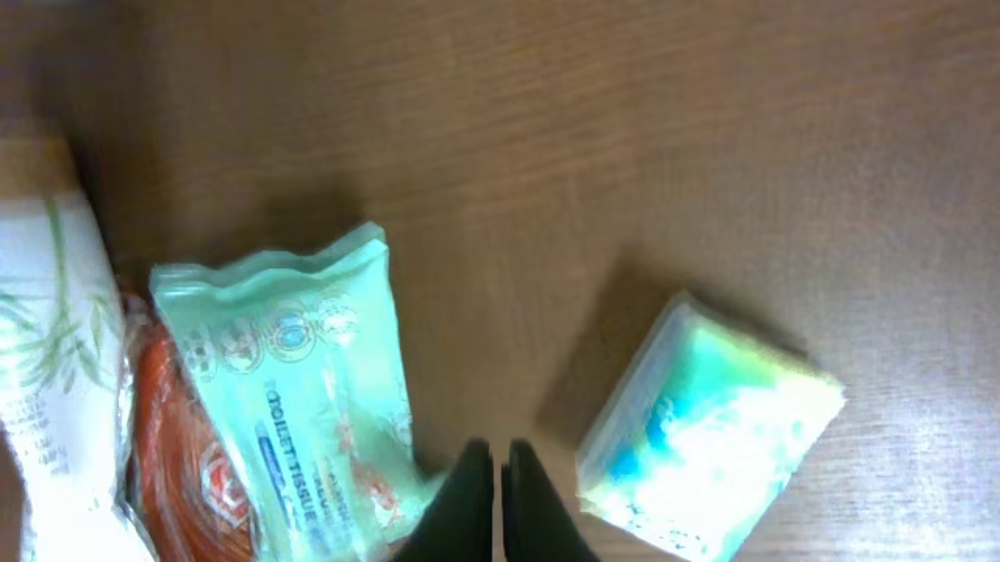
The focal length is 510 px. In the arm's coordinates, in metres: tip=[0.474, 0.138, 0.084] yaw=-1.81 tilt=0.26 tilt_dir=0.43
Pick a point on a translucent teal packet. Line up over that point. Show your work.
Translucent teal packet: at (721, 411)
Where the gripper would land: (539, 319)
Offset right in the image ≈ 0.056 m
Offset up in the image ≈ -0.014 m
Image right, in the arm's axes = (cos(yaw), sin(yaw)) = (cos(-1.81), sin(-1.81)) = (-0.237, -0.972)
Image up, in the arm's axes = (-sin(yaw), cos(yaw)) = (0.972, -0.237)
Move = offset right * image right + offset up * image up = 0.056 * (-0.237, -0.972) + (-0.014) * (0.972, -0.237) = (-0.027, -0.051) m
New position = tip + move = (0.474, 0.138) + (-0.027, -0.051) = (0.447, 0.087) m
Length of the move = sqrt((-0.027)^2 + (-0.051)^2) = 0.058 m
Lined up before moving (within 0.02 m)? 0.058 >= 0.02, so no
